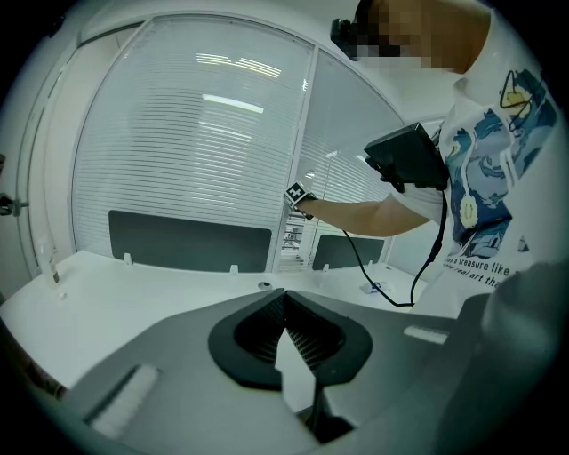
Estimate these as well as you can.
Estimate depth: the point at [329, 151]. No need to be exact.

About 717mm.

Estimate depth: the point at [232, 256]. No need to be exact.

About 596mm.

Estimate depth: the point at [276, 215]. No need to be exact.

About 666mm.

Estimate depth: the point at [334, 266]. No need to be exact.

About 858mm.

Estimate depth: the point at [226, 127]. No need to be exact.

About 500mm.

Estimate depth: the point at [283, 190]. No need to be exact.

About 658mm.

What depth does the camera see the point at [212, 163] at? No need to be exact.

About 515mm.

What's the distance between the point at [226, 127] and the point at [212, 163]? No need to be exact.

About 183mm.

